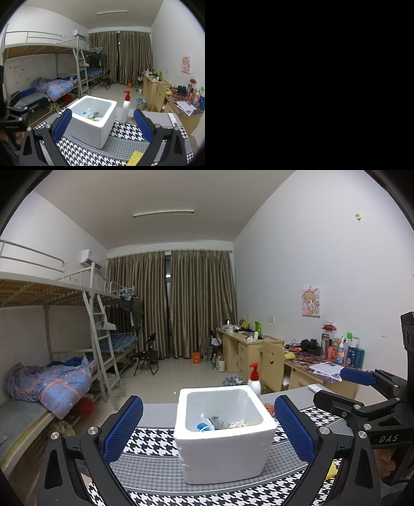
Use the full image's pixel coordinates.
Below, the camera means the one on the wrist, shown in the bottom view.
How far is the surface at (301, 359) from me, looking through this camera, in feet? The camera is 3.7 feet from the surface at (301, 359).
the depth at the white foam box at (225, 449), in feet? Depth: 0.7 feet.
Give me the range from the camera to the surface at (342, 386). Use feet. About 2.6 feet from the camera.
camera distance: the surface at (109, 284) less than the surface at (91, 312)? no
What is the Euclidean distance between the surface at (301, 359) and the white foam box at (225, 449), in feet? Straight line: 3.8 feet.
